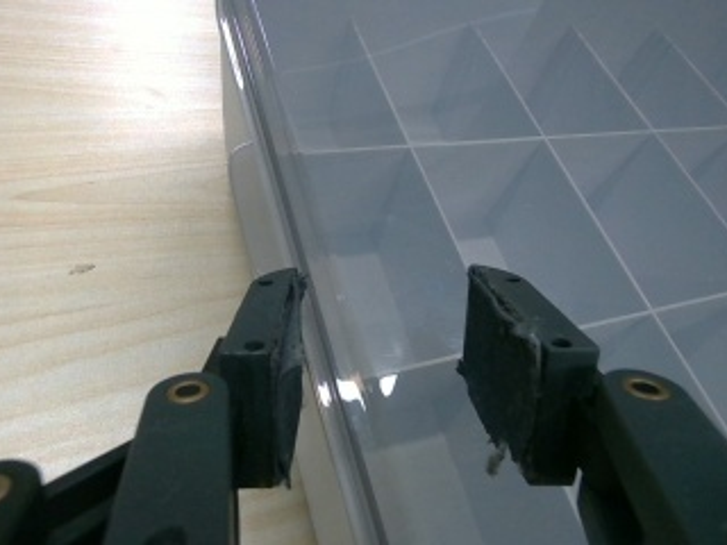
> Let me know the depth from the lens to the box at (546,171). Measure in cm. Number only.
19.6
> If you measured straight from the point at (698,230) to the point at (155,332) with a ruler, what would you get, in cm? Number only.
21.8
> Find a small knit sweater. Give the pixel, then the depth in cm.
not found
